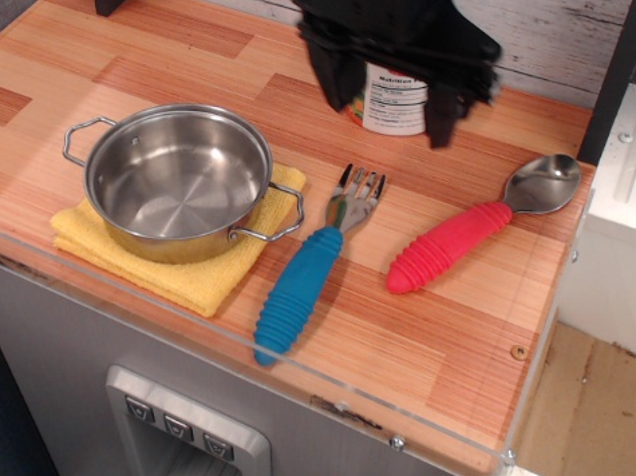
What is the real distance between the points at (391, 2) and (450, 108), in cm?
5.8
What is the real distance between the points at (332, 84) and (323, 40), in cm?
2.8
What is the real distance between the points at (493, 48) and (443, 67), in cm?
2.5
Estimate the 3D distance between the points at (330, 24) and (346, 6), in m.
0.01
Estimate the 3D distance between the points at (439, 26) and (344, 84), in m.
0.07
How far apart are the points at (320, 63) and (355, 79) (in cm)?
3.3
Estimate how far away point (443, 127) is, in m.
0.38
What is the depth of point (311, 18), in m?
0.39
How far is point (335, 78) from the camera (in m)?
0.40
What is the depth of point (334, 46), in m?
0.39
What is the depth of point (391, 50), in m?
0.38
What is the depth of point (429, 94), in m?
0.36
